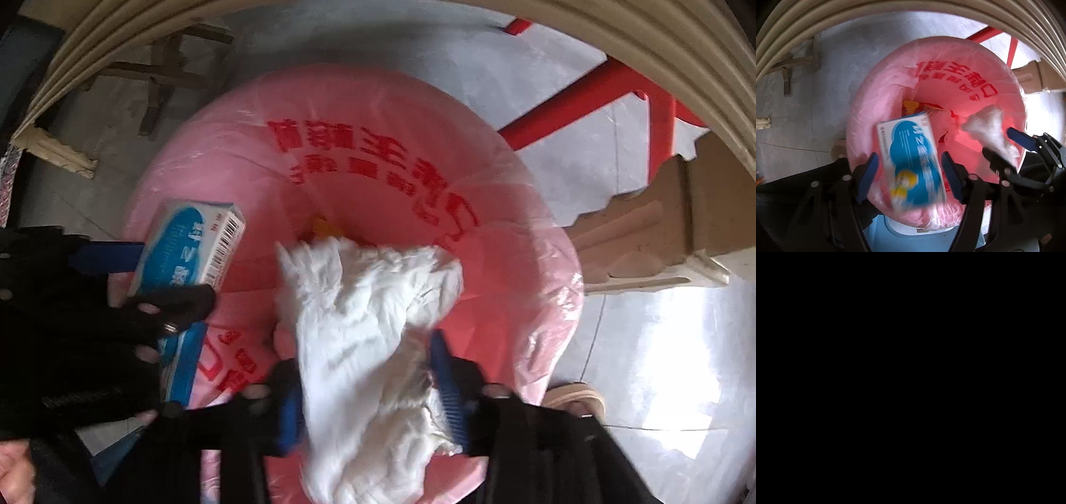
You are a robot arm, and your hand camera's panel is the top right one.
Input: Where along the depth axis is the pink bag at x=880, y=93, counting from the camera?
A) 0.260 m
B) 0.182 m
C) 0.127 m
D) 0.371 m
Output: C
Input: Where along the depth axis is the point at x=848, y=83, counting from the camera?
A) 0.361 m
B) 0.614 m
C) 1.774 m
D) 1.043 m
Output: A
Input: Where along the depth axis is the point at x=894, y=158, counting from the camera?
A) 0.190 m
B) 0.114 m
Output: B
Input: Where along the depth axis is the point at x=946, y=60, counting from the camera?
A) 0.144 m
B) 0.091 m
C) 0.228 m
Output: A
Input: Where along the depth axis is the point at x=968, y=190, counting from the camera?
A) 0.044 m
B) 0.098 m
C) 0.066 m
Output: C
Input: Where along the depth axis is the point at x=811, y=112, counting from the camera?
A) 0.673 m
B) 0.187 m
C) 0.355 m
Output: C
